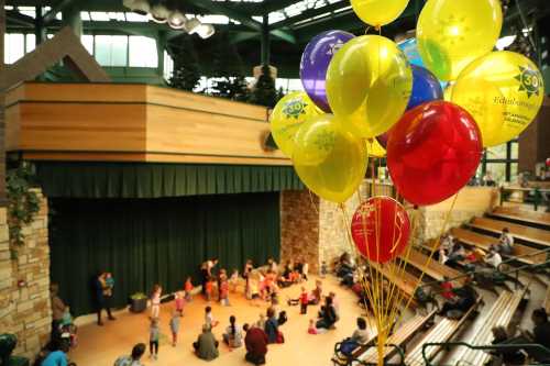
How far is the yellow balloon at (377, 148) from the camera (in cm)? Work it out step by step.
Endpoints: (367, 150), (386, 150)
Actual size ≈ 18.4 cm
Apparent size = 386 − 367 = 19 px
Focal length ≈ 360 px
Distance from the camera = focal length × actual size ÷ apparent size = 360 × 18.4 ÷ 19 = 348.6 cm
